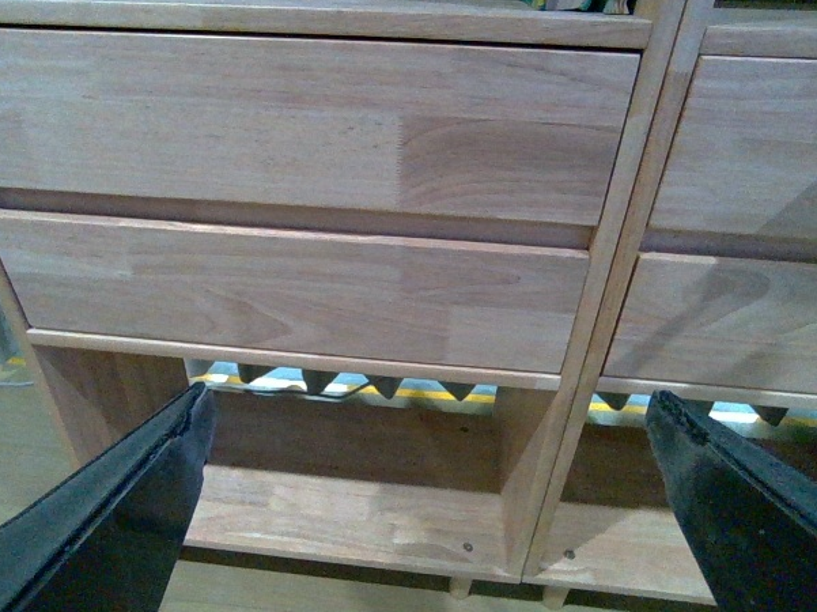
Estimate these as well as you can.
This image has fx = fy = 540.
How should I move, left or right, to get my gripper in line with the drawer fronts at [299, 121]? left
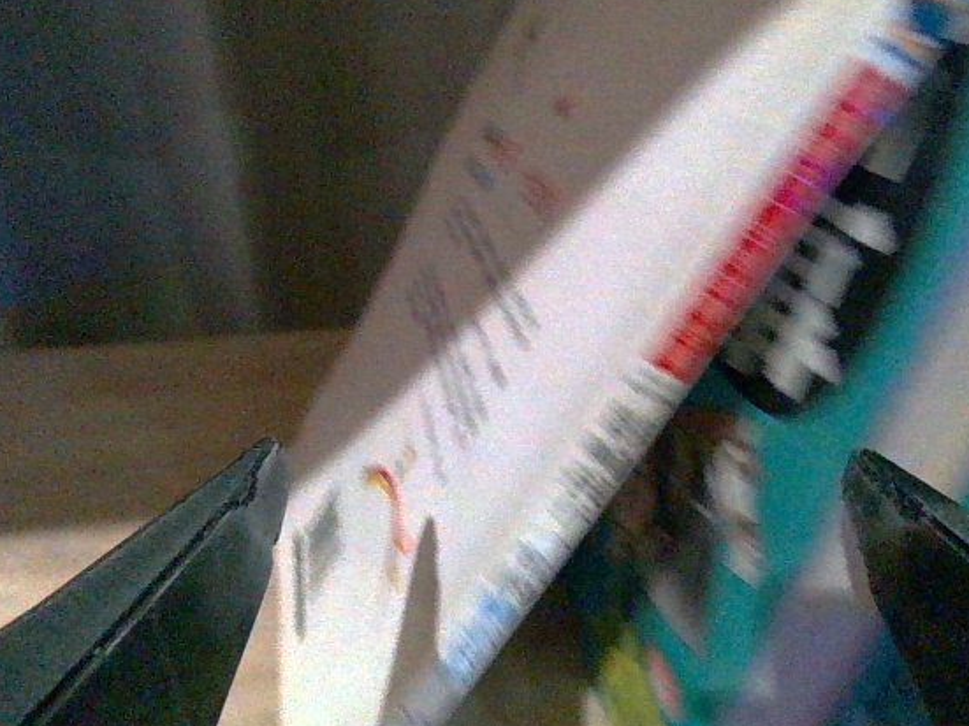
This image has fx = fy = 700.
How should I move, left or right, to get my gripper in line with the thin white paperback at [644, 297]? right
